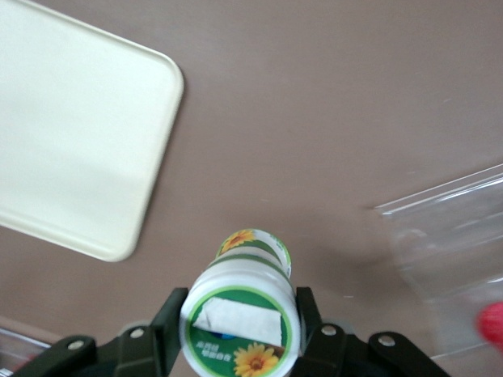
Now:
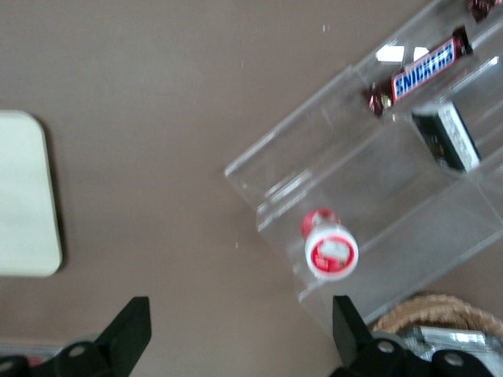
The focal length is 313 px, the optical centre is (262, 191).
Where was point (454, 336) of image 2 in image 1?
out of view
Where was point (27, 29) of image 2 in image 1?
out of view
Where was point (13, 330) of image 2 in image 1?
[28, 313]
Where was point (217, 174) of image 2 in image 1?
[361, 209]
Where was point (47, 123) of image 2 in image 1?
[188, 79]
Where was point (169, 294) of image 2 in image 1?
hidden
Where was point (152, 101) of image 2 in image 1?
[329, 104]
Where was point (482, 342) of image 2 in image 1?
out of view
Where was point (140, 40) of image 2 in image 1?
[347, 30]
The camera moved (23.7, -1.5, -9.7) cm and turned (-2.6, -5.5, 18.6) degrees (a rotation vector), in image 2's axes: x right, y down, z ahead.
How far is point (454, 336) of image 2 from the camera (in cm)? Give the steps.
Same point in image 1: out of view, so can't triangulate
Depth by eye ≈ 45.6 cm
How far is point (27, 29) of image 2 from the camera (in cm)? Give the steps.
Same point in image 1: out of view, so can't triangulate
Depth by eye ≈ 43.9 cm
